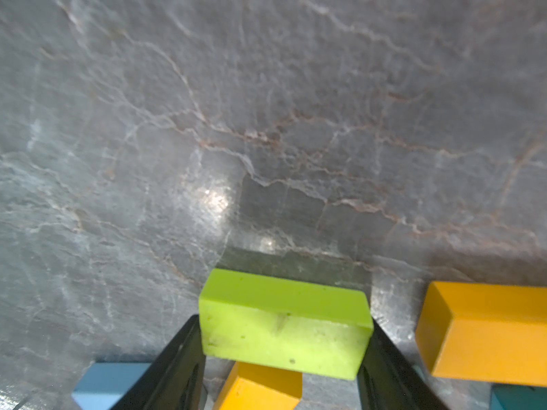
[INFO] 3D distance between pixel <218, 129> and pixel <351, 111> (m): 0.038
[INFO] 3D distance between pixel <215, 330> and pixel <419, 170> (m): 0.086
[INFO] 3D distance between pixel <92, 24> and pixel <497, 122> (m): 0.110
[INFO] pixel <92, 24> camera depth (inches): 2.4
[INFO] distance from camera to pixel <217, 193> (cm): 7.8
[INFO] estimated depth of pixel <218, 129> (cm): 6.8
